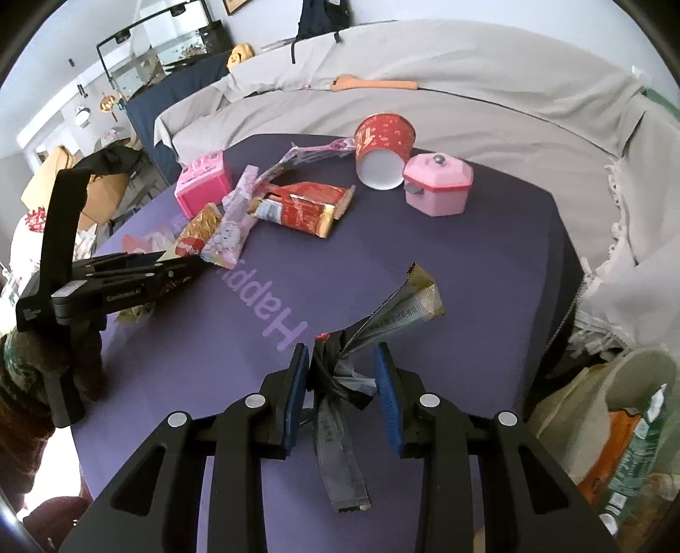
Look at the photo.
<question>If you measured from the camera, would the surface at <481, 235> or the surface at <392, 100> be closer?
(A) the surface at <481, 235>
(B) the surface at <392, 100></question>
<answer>A</answer>
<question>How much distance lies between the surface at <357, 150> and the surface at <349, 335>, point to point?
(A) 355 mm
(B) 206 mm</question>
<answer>B</answer>
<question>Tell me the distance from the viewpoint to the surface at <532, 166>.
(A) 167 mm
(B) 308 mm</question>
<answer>B</answer>
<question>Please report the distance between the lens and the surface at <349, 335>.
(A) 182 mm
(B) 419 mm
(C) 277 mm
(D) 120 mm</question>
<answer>D</answer>
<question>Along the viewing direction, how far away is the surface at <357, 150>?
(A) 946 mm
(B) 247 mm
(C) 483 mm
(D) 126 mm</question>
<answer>B</answer>
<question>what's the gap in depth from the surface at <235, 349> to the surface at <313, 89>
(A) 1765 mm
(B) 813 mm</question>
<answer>B</answer>
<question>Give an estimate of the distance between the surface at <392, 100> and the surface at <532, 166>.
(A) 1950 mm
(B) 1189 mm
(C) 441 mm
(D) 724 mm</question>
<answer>C</answer>
